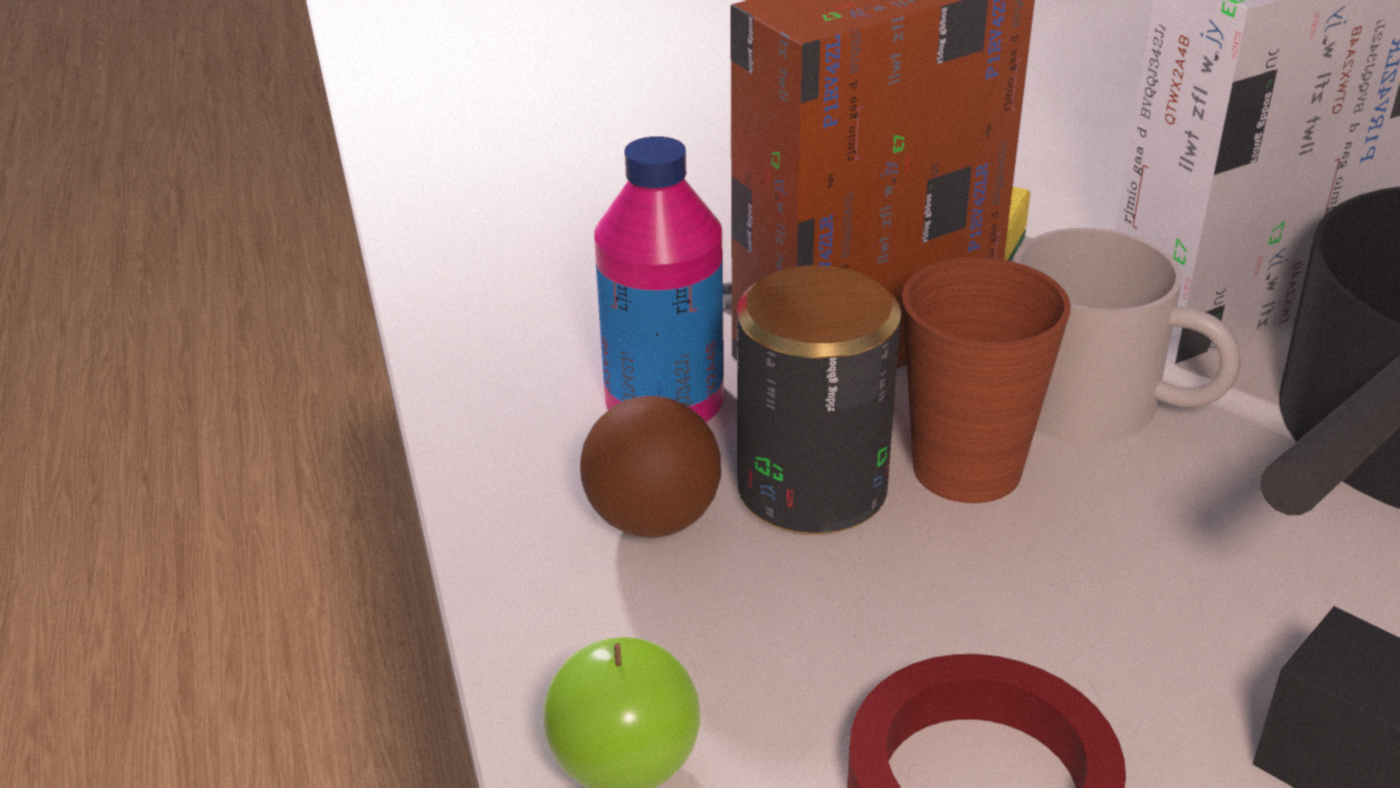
Operator: Between the box near [872, 135] and the bottle near [660, 284], what's the distance? Give it in meters.
Robot: 0.126
Operator: Is the mug near [1118, 344] out past 1m from the camera? Reply YES or NO.
Robot: NO
Operator: What's the spatial distance between the ball near [650, 466] and the point at [922, 416]? Give it in meters.
Robot: 0.136
Operator: How far into the scene is the bottle near [660, 284], counting from the camera? Give it in meters.
Robot: 0.728
Operator: Report the depth value at the box near [872, 135]. Give it in meters.
Robot: 0.726
